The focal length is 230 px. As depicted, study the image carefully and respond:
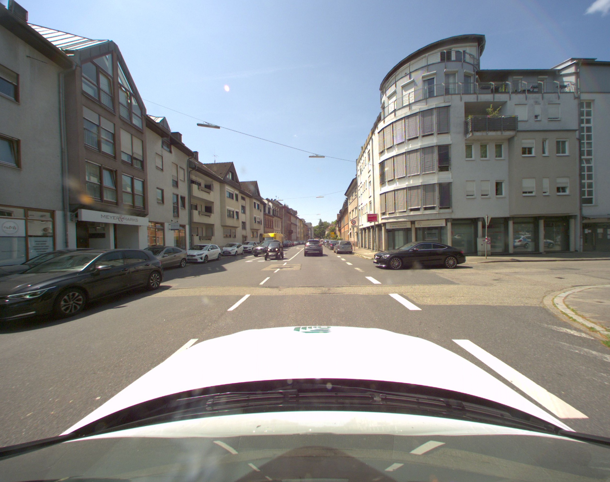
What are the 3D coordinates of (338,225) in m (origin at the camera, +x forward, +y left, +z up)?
(78.50, -10.08, 4.83)

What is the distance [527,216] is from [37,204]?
29764mm

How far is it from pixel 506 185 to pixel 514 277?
11.9 metres

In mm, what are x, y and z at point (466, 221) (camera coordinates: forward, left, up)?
(17511, -12065, 1366)

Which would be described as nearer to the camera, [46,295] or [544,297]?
[46,295]

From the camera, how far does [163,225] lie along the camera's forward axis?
19.7 metres

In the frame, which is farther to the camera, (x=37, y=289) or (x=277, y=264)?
(x=277, y=264)

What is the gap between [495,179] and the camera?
1680cm

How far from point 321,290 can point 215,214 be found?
26285mm

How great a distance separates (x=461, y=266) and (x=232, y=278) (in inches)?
467

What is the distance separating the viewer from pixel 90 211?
484 inches

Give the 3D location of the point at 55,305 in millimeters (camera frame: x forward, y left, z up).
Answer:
(4811, 5339, -1363)

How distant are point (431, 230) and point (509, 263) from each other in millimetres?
8681

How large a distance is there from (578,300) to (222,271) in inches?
494

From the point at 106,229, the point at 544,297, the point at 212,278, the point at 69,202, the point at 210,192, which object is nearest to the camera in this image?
the point at 544,297

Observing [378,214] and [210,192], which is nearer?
[378,214]

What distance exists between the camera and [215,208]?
29.7m

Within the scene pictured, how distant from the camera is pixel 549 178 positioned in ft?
53.8

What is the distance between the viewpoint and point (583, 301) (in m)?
5.34

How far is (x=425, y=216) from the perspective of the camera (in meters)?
17.3

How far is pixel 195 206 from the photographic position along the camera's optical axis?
26981 mm

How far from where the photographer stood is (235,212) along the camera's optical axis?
34520mm

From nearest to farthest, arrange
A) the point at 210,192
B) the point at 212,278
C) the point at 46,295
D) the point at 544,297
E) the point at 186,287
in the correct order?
the point at 46,295
the point at 544,297
the point at 186,287
the point at 212,278
the point at 210,192
